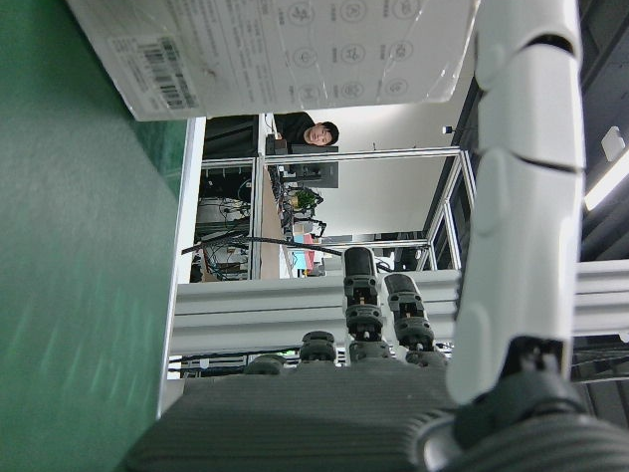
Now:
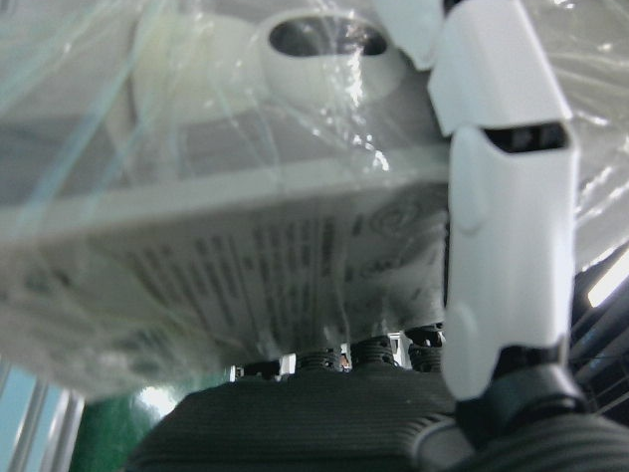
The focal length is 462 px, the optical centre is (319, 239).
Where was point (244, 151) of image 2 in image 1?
out of view
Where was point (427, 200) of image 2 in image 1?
out of view
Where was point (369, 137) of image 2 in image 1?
out of view
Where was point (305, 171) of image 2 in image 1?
out of view
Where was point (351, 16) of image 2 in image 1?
out of view
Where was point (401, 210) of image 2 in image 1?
out of view
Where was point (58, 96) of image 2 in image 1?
out of view
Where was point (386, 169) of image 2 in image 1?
out of view
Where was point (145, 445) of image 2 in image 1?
on the gripper
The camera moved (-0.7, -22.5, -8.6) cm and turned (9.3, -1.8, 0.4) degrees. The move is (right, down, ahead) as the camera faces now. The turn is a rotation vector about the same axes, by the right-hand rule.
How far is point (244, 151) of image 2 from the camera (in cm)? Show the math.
Match in image 1: out of view, so can't triangulate
Depth ≈ 12.2 cm
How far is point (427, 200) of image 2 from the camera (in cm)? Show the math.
Match in image 1: out of view, so can't triangulate
Depth ≈ 12.6 cm
